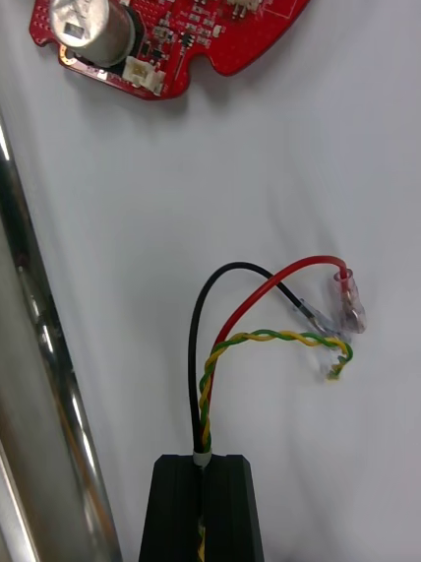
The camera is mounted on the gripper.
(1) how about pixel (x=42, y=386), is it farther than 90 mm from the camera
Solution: Yes.
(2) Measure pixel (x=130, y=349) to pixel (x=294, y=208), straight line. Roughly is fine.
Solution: roughly 75 mm
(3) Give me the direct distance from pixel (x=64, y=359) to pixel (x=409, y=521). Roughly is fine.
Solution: Around 142 mm, point to point.
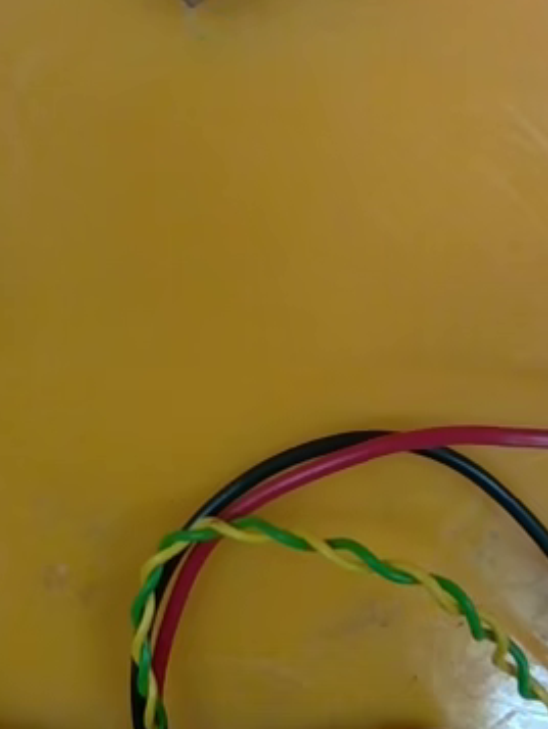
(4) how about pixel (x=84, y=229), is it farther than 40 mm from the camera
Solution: Yes.
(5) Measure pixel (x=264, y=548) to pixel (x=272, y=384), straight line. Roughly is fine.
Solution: roughly 20 mm
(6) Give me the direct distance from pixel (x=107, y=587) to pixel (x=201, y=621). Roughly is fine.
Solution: Around 12 mm, point to point.
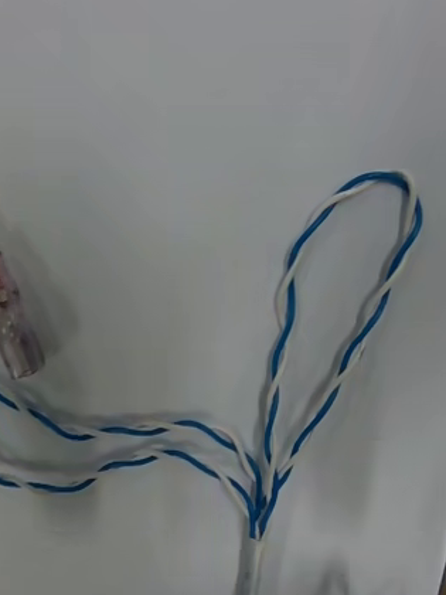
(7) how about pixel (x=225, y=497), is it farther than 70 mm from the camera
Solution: Yes.
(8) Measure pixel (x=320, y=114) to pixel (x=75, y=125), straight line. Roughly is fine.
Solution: roughly 40 mm
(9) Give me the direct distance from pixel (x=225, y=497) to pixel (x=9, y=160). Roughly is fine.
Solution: Around 76 mm, point to point.
